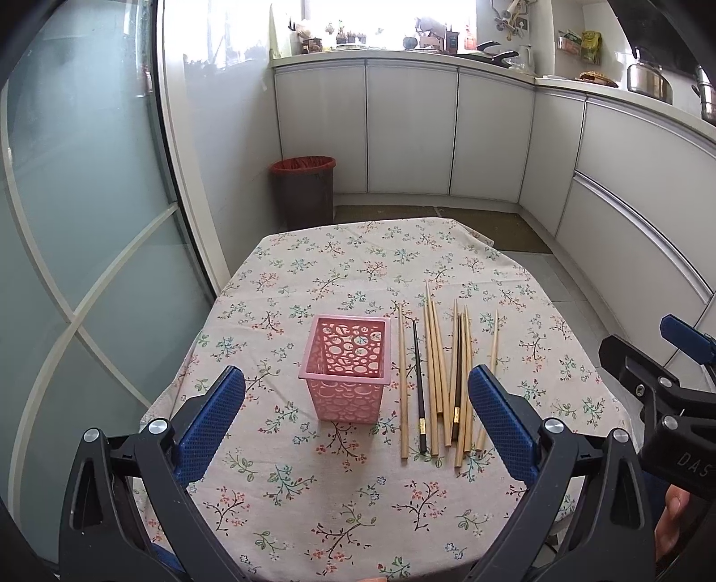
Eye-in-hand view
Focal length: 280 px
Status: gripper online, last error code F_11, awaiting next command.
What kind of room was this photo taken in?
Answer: It was taken in a kitchen.
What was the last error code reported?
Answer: The last error code reported was F_11.
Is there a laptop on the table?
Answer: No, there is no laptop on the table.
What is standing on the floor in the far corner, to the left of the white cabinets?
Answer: A trash bin with a red liner
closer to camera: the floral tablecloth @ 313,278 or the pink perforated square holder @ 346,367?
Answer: The pink perforated square holder
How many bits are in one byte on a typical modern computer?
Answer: Eight bits
